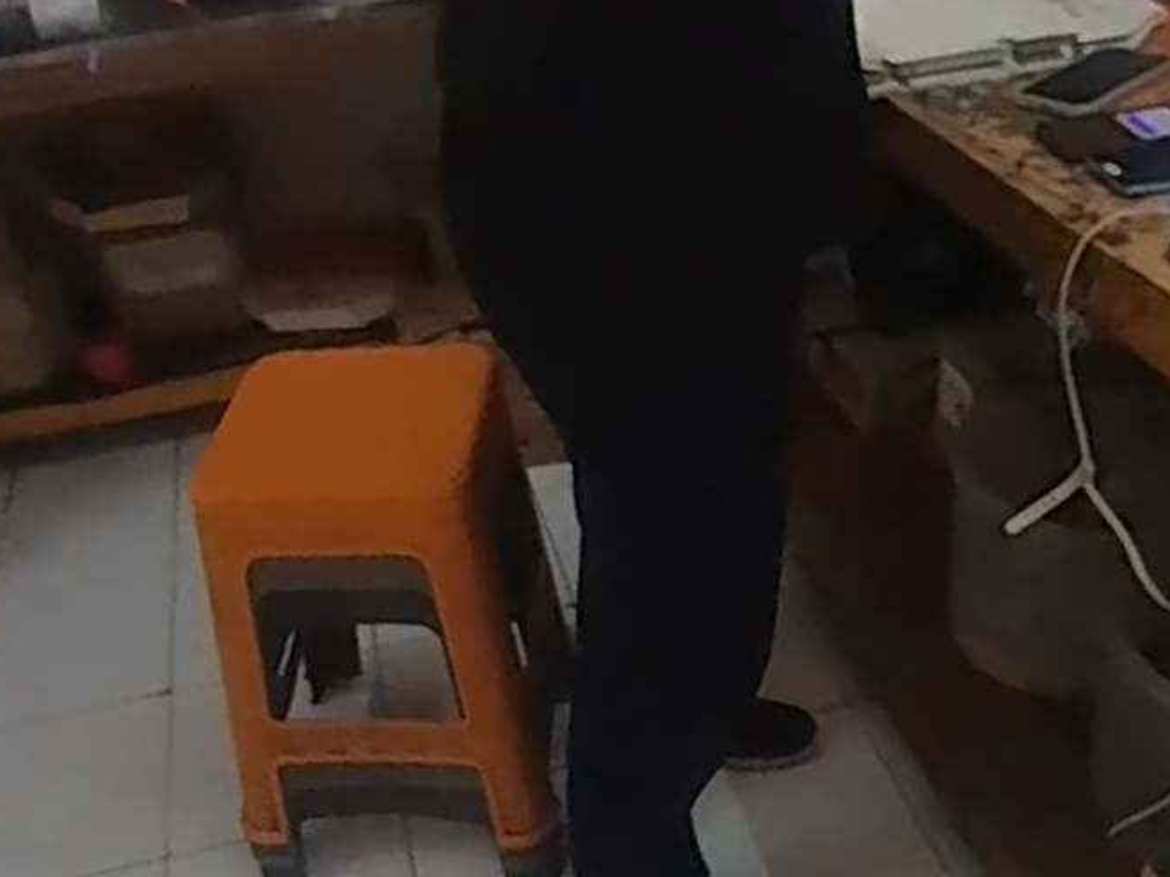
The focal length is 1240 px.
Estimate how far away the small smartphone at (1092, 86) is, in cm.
113.4
